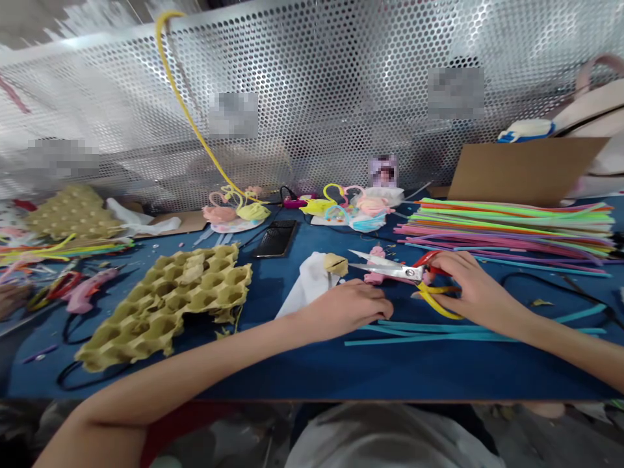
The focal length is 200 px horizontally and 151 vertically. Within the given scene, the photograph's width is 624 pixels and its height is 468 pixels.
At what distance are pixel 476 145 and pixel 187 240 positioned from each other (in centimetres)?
76.5

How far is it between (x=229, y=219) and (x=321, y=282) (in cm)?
39.4

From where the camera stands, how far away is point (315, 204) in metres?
0.53

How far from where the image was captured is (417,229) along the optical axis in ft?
1.36

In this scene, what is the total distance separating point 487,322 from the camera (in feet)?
0.67

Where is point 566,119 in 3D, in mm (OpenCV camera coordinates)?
(474, -283, 330)

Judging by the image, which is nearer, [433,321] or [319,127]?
[433,321]

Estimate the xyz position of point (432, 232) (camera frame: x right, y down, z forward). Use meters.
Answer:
(0.252, -0.004, 0.398)

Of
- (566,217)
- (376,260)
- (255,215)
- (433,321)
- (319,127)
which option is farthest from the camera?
(255,215)

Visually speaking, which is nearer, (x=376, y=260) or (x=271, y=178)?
(x=376, y=260)

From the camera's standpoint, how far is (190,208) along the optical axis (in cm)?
79.1

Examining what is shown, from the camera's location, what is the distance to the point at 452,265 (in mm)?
237

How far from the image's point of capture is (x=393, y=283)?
1.098ft

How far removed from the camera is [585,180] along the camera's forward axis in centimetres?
34.3

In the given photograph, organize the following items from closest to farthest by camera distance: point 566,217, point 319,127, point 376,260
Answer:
point 376,260
point 566,217
point 319,127

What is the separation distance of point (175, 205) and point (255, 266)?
20.47 inches

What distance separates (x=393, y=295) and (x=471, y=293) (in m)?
0.12

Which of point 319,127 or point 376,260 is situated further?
point 319,127

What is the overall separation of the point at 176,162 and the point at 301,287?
0.60 meters

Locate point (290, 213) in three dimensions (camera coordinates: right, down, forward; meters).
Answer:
(-0.062, -0.081, 0.627)

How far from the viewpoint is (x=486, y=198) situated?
42.3cm

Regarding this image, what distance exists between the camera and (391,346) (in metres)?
0.26

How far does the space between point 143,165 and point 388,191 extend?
68.2 cm
